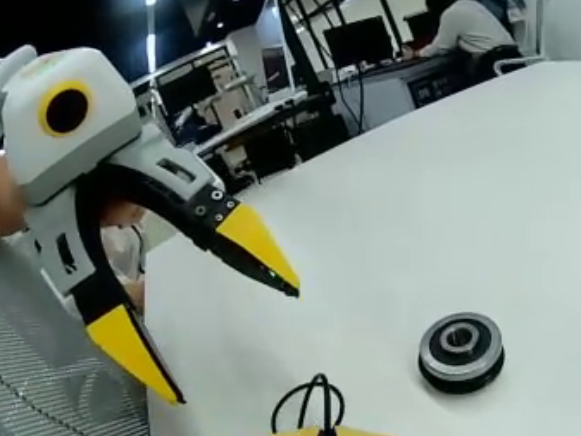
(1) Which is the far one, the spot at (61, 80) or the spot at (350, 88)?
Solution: The spot at (350, 88).
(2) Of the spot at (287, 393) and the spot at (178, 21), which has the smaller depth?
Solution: The spot at (287, 393).
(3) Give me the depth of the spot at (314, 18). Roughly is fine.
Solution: ~458 centimetres.
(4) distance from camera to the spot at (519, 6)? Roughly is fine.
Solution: ~167 centimetres.
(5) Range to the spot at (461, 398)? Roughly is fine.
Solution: ~14 centimetres.
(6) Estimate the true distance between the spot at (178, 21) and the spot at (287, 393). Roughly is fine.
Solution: ~492 centimetres.
